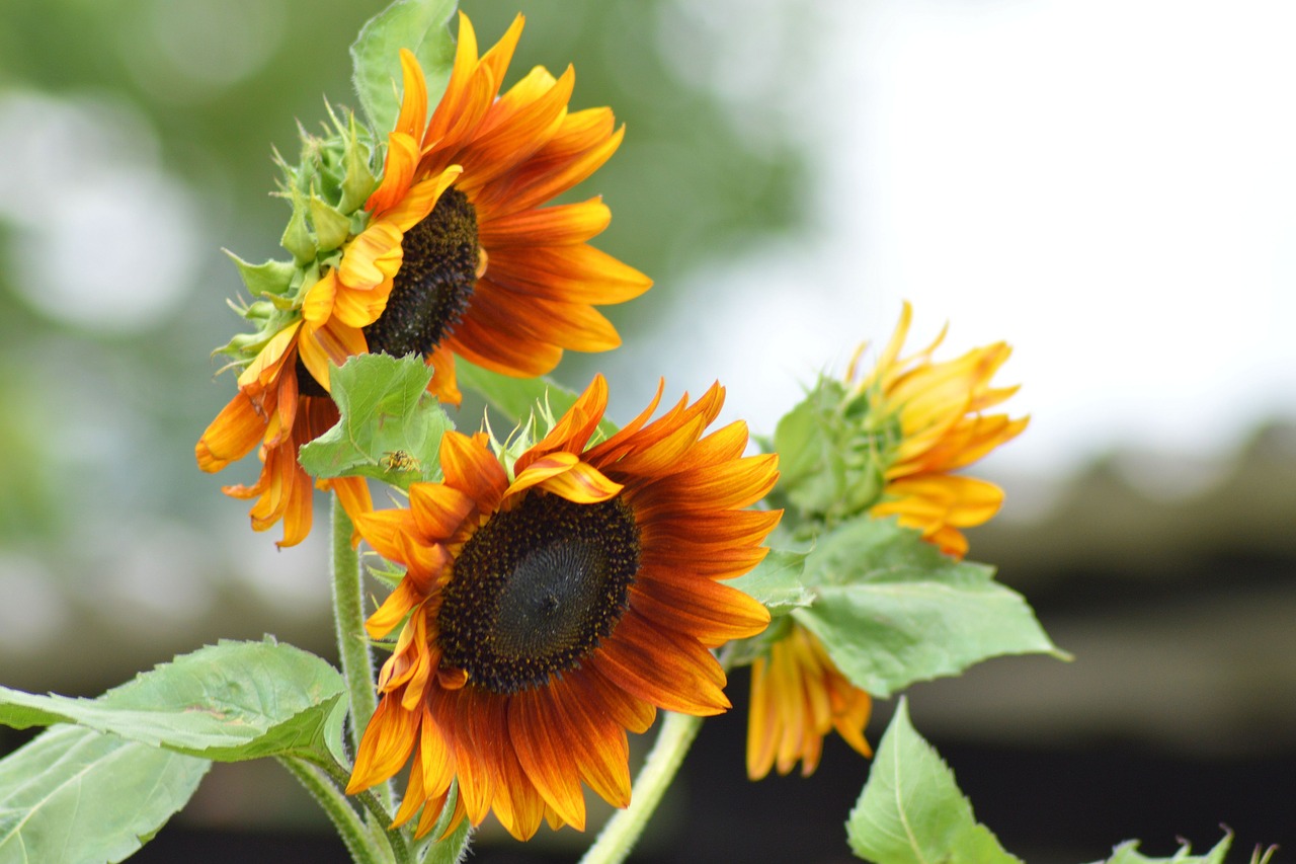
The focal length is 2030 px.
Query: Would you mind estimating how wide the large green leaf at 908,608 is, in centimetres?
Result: Around 4.4 cm, I'd say.
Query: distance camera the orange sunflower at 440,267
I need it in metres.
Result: That's 0.518 m.
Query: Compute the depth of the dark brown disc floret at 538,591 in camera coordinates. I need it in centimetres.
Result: Looks like 48.6 cm.
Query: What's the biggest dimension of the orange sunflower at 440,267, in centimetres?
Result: Around 13.0 cm, longest side.
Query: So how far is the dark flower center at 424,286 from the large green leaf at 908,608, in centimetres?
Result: About 16.5 cm.
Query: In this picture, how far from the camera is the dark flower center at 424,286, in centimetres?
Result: Somewhere near 51.2 cm.
